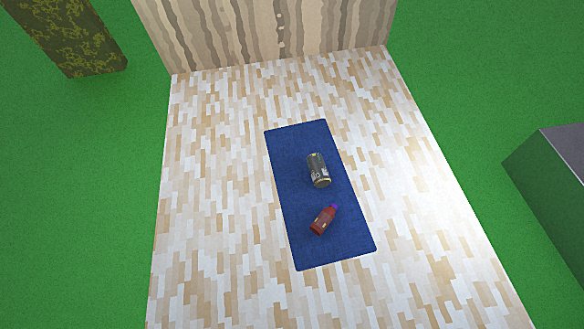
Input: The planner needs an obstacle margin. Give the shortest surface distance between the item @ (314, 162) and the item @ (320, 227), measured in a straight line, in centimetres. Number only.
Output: 7.7
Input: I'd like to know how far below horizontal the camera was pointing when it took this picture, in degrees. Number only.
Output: 58
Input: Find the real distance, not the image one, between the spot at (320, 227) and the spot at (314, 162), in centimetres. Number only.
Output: 24.5
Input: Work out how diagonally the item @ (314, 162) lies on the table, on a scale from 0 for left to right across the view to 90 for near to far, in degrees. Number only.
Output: 76
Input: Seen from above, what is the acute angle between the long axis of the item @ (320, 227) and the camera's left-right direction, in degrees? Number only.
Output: 51
